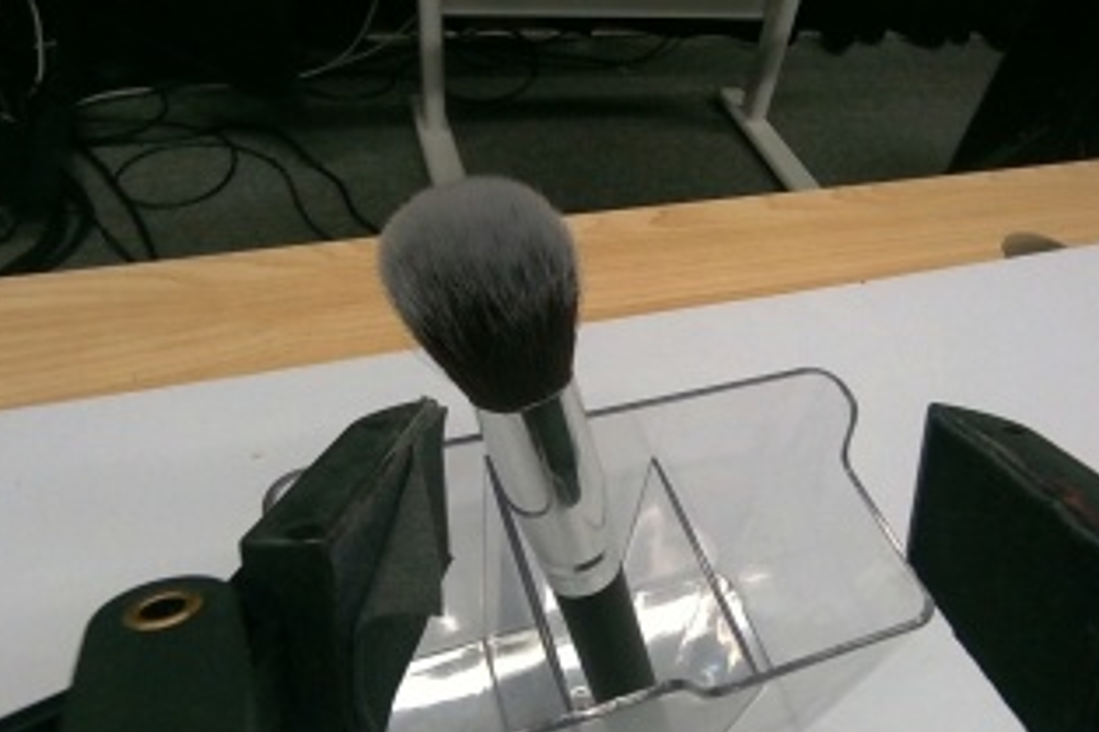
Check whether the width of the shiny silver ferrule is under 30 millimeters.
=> yes
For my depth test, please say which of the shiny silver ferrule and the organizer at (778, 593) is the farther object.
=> organizer
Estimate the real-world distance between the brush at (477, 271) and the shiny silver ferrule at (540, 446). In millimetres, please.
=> 36
